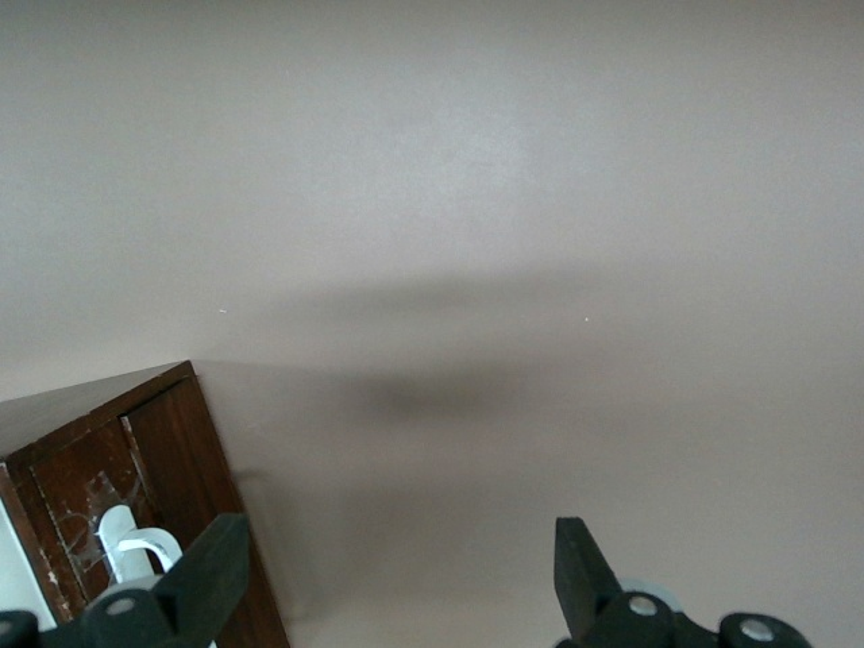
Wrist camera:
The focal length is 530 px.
[request] In the image from the wrist camera, what shift lines the gripper up on the handle at (x=128, y=542)? No need to be exact. Answer in a sentence.
[reply] Adjust 19 cm to the left and 12 cm down.
